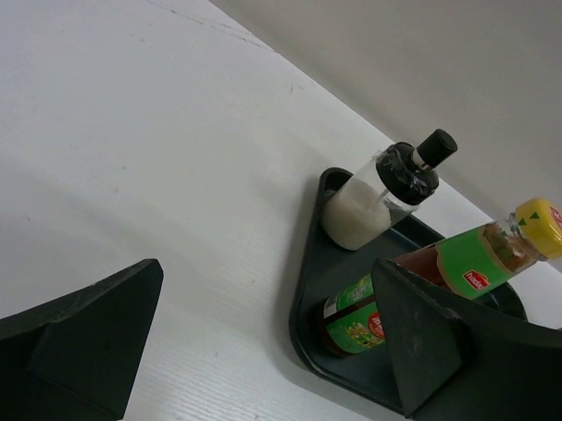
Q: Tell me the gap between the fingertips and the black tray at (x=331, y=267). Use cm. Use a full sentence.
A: The straight-line distance between the gripper tips and the black tray at (x=331, y=267) is 21.9 centimeters.
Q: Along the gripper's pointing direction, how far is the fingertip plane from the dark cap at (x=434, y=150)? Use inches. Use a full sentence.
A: The forward offset of the dark cap at (x=434, y=150) from the gripper's fingertips along the tool axis is 6.1 inches.
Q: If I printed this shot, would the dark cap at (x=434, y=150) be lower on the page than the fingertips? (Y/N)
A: N.
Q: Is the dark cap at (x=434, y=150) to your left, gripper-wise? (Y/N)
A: N.
